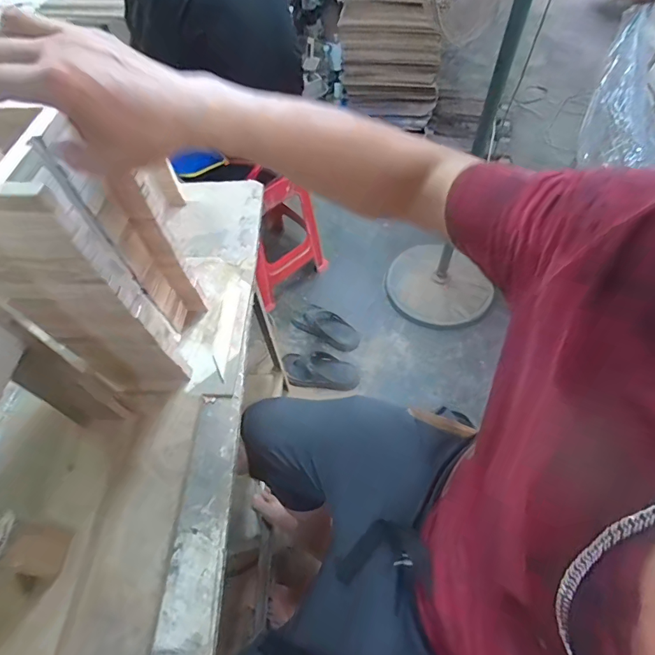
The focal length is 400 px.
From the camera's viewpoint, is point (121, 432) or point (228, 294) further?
point (228, 294)

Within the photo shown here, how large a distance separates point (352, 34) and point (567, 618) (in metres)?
2.032

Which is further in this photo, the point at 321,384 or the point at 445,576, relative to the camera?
the point at 321,384

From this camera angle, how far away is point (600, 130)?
143.3cm

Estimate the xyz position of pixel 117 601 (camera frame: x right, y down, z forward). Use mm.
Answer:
(-264, 345, 497)

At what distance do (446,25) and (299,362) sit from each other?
103.1 centimetres

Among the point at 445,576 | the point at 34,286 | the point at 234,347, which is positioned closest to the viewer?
the point at 445,576

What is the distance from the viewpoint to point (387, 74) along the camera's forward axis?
178.4 centimetres

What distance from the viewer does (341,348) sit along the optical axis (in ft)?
4.751

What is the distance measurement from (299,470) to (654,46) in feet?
5.605

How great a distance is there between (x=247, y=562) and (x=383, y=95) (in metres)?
1.967

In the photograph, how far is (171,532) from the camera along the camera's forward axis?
1.765 feet

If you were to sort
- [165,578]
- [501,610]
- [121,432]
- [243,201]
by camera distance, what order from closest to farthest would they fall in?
[501,610]
[165,578]
[121,432]
[243,201]

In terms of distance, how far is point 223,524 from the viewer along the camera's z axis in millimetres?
553

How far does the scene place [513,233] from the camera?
29.2 centimetres

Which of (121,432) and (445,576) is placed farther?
(121,432)

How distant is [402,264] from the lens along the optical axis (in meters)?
1.546

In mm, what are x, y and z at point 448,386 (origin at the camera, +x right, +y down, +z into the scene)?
(418, 203, 1362)

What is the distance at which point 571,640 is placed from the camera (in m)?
0.196

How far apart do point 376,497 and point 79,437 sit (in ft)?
1.507

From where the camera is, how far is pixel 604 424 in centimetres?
20.8

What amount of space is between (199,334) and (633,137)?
149.1cm

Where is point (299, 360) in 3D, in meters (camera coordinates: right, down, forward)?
(-0.099, 0.120, 1.412)
